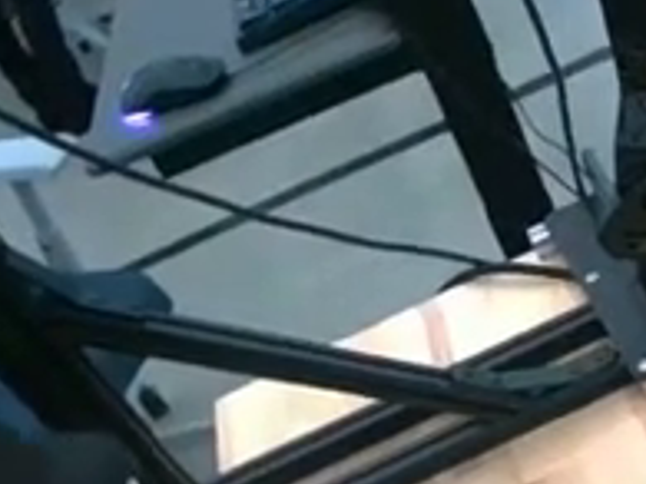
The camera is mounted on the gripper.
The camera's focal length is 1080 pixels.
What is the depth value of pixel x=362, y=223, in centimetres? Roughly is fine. 266 cm
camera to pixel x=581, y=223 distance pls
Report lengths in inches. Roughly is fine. 32 in
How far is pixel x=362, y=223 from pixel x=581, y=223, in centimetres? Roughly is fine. 185 cm
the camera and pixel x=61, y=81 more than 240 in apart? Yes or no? No
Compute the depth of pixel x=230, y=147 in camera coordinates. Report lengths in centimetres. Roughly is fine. 123 cm
